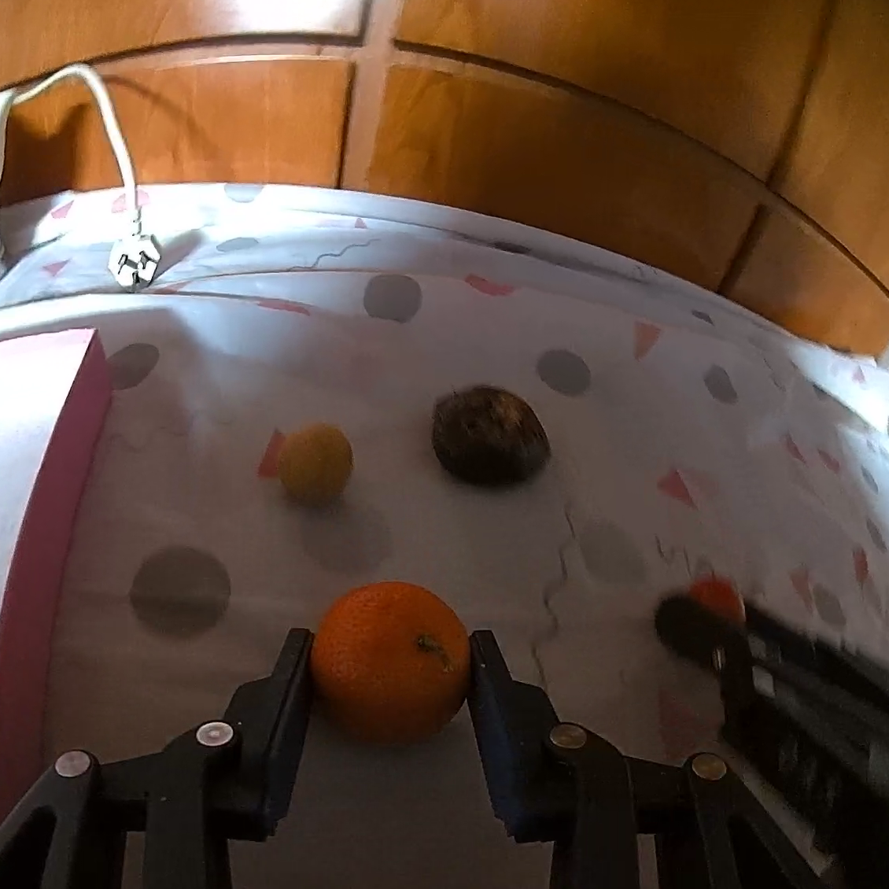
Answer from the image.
Measured in real life, the narrower of the small yellow fruit at (316, 464) and the dark brown fruit at (492, 447) is the small yellow fruit.
Left/right direction to push the dark brown fruit at (492, 447) to the pink-rimmed tray at (59, 502): left.
The side of the image the dark brown fruit at (492, 447) must move toward to reach the small yellow fruit at (316, 464) is the left.
